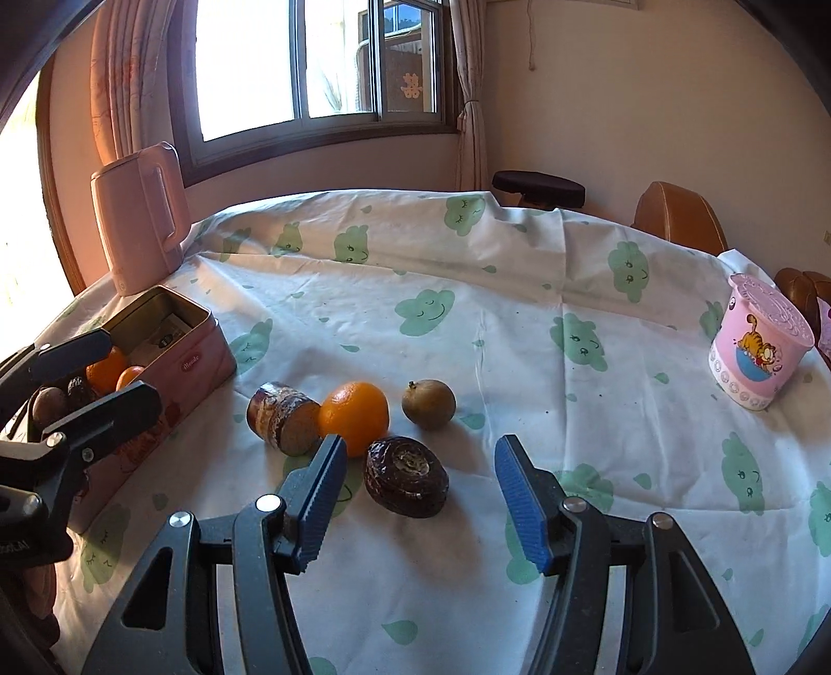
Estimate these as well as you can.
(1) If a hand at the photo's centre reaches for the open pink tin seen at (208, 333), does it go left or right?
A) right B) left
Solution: B) left
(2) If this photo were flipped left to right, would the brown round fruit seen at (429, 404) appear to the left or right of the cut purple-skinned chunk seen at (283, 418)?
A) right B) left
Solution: B) left
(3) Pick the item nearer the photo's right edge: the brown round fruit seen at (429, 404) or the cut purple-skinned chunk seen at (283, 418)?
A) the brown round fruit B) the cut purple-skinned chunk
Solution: A) the brown round fruit
